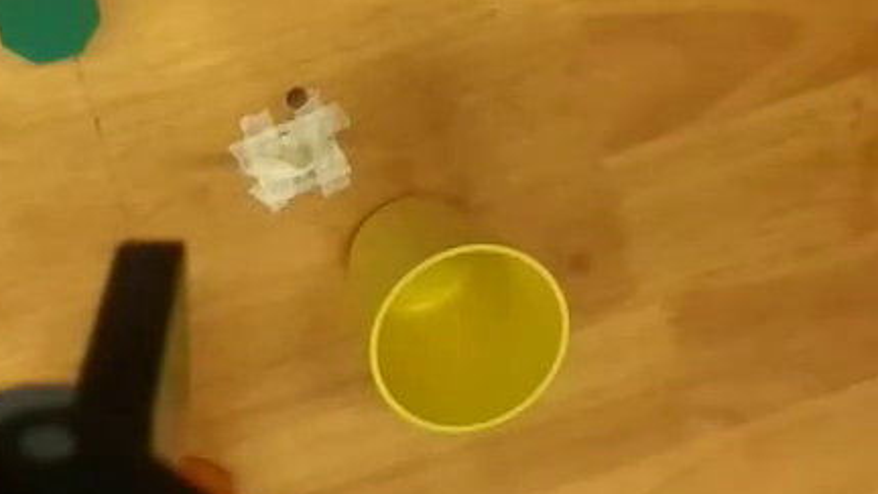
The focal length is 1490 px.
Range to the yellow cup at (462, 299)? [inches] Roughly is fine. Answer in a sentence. The yellow cup at (462, 299) has a depth from the camera of 25 inches.
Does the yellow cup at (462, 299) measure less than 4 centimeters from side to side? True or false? false
